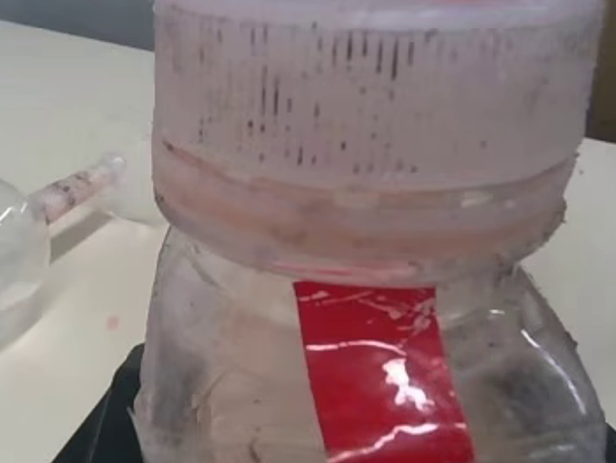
Not the pixel distance, the real one: how far is the spot at (564,382) from the spot at (286,266) (inches)?
=> about 1.1 in
How far is the spot at (564,382) from me, looking through this camera (inches)?
=> about 2.5 in
Depth reading at the spot at (129,231) (inches)?
=> about 15.0 in
